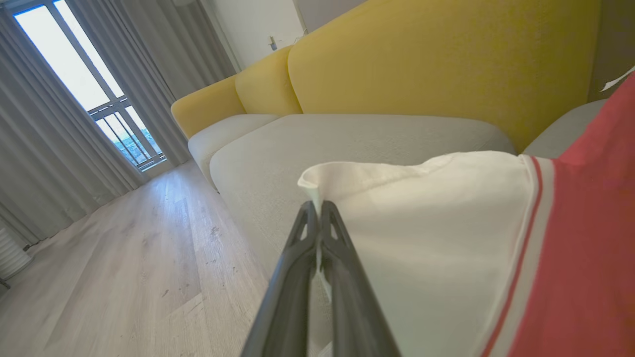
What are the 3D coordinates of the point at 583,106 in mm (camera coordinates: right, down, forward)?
(505, -157, 433)

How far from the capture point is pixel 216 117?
7.434 feet

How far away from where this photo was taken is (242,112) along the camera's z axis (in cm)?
233.1

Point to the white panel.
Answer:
[426, 223]

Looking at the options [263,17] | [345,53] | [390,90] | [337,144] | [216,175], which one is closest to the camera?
[337,144]

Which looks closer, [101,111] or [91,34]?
[91,34]

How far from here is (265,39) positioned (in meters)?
1.943

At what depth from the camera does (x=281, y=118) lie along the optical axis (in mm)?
1264

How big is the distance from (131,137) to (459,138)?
3.464 meters

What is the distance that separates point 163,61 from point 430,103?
3089mm

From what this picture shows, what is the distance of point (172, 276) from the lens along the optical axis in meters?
1.059

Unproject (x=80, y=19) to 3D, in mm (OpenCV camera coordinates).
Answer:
(-2355, -1686, 2228)

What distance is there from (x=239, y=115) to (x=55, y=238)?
2.339 m

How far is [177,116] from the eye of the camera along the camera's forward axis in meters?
2.177

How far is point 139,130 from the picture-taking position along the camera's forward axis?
2832 mm

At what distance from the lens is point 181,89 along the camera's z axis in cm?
280.4

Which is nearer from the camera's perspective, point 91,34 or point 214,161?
point 214,161

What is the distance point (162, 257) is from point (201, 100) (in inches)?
59.44
